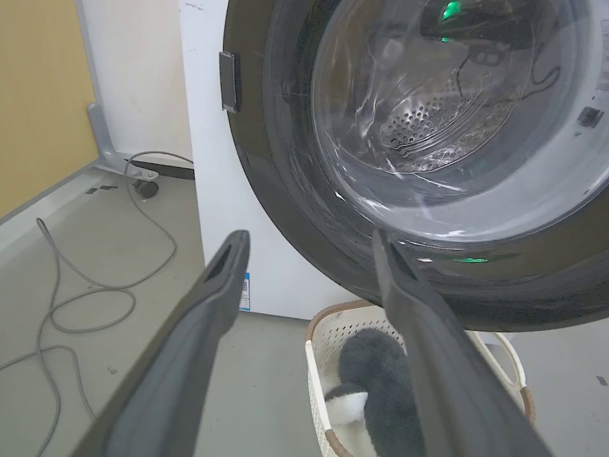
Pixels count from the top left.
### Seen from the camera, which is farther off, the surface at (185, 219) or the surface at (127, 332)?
the surface at (185, 219)

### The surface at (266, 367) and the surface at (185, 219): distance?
Estimated: 20.4 inches.

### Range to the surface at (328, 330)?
Somewhere near 20.4 inches.

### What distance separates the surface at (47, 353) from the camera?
22.4 inches from the camera.

